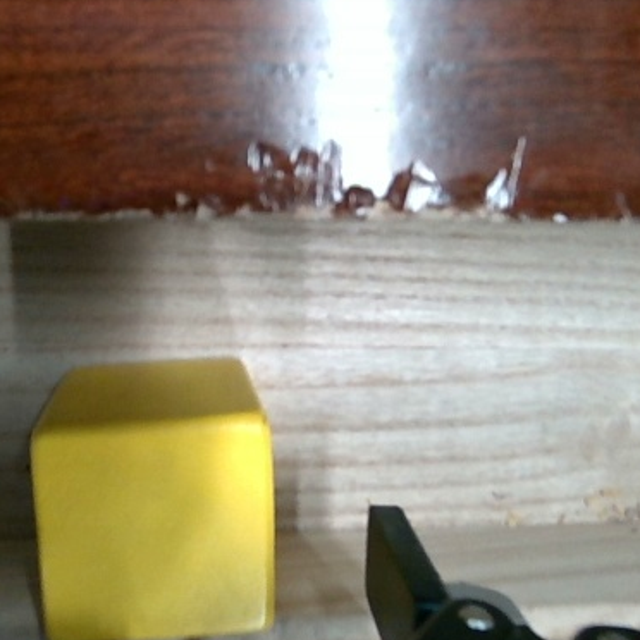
> Planning a pinch grasp: is the yellow block narrower than the 10 cm finger gap?
yes
> depth from camera for the yellow block
Reply in plain English.
The camera is 13.5 cm from the yellow block.
